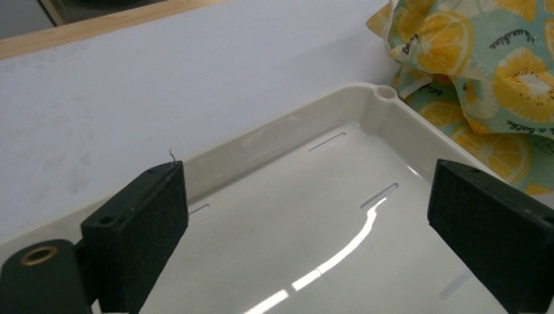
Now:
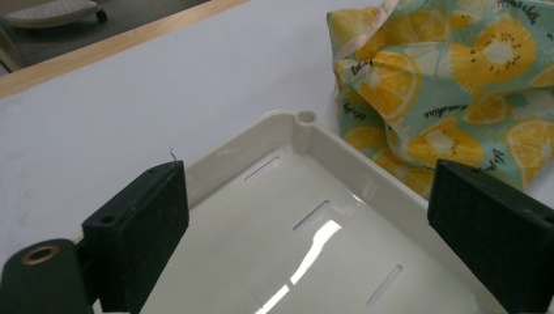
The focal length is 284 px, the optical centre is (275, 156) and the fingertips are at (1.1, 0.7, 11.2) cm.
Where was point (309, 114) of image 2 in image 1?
[388, 90]
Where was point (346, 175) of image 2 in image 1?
[421, 159]
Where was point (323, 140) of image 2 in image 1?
[401, 118]
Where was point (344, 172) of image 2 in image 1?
[419, 155]
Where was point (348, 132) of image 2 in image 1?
[423, 107]
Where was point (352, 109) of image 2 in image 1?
[427, 85]
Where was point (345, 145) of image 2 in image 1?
[424, 122]
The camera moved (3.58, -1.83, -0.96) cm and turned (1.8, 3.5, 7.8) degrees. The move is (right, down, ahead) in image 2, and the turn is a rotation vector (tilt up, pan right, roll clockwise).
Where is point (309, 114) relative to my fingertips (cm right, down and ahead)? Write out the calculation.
In image 1: (388, 90)
Lens distortion: small
Corrected for the turn = (388, 90) rotated by (-1.8, -3.5, -7.8) degrees = (359, 87)
Parallax in x = 359 − 309 = 50 px
Pixels from centre = 359 − 275 = 84 px
Depth = (focal length × move right − pixels from centre × move ahead) ÷ parallax = (284 × 3.58 − 84 × (-0.96)) ÷ 50 = (1016.72 − (-80.64)) ÷ 50 = 1097.36 ÷ 50 = 21.9 cm
Right of the camera = (x − centre x) × depth ÷ focal length = (309 − 275) × 21.9 ÷ 284 = 2.6 cm
Down from the camera = (y − centre y) × depth ÷ focal length = (114 − 156) × 21.9 ÷ 284 = -3.2 cm
From the fingertips = (right, down, depth) − fingertips = (2.6, -3.2, 21.9) − (1.1, 0.7, 11.2) = (1.5, -3.9, 10.7) cm
Would closing now pinch that exact spot? no
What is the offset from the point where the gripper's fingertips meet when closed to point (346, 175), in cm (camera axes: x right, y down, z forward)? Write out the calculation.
In image 1: (421, 159)
Lens distortion: small
Corrected for the turn = (421, 159) rotated by (-1.8, -3.5, -7.8) degrees = (399, 150)
Parallax in x = 399 − 346 = 53 px
Pixels from centre = 399 − 275 = 124 px
Depth = (focal length × move right − pixels from centre × move ahead) ÷ parallax = (284 × 3.58 − 124 × (-0.96)) ÷ 53 = (1016.72 − (-119.04)) ÷ 53 = 1135.76 ÷ 53 = 21.4 cm
Right of the camera = (x − centre x) × depth ÷ focal length = (346 − 275) × 21.4 ÷ 284 = 5.3 cm
Down from the camera = (y − centre y) × depth ÷ focal length = (175 − 156) × 21.4 ÷ 284 = 1.4 cm
From the fingertips = (right, down, depth) − fingertips = (5.3, 1.4, 21.4) − (1.1, 0.7, 11.2) = (4.2, 0.7, 10.2) cm
Would closing now pinch that exact spot? no
